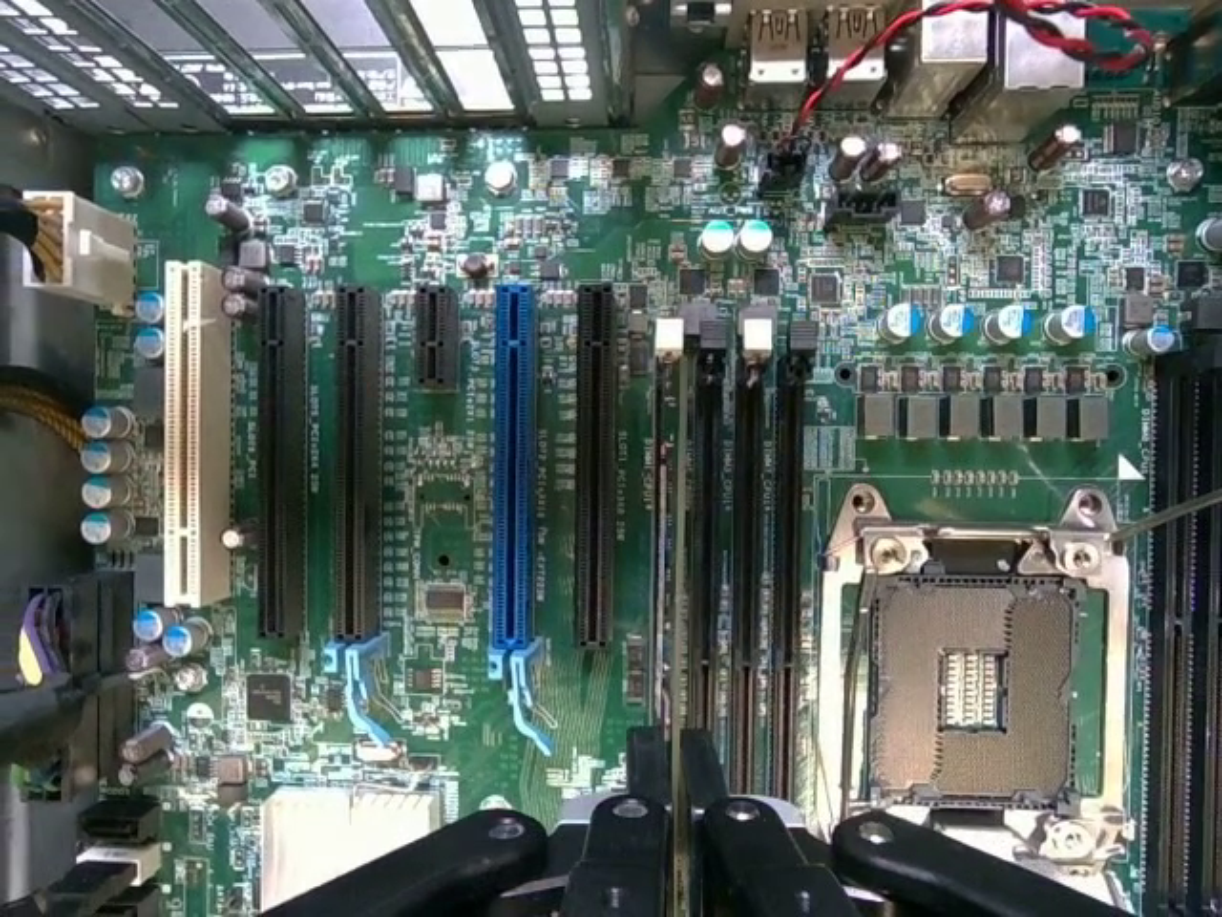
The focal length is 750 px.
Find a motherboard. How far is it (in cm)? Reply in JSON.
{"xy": [545, 440], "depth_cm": 19.6}
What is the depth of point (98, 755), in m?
0.19
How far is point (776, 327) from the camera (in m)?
0.19
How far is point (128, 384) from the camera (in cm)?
20.0
